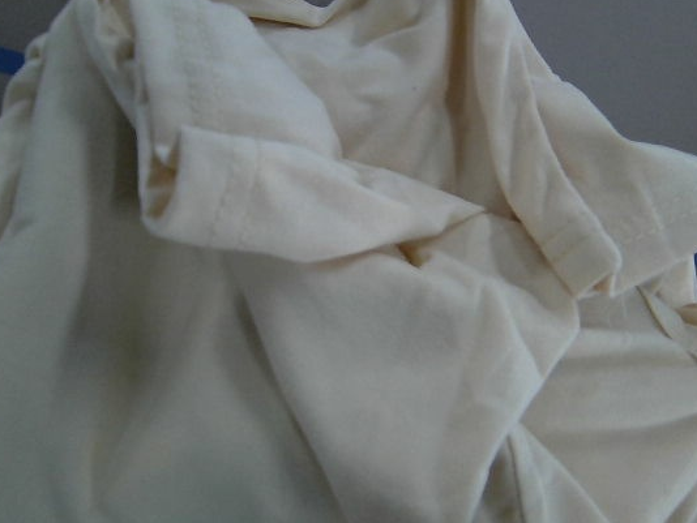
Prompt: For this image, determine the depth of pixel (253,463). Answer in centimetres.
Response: 17.5 cm.

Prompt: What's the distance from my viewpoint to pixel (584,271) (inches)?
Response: 7.3 in.

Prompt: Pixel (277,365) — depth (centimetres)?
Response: 17.3 cm.

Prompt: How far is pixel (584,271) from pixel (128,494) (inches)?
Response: 5.8 in.

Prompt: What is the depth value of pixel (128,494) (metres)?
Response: 0.169 m.

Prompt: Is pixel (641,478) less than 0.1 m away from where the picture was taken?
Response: No.

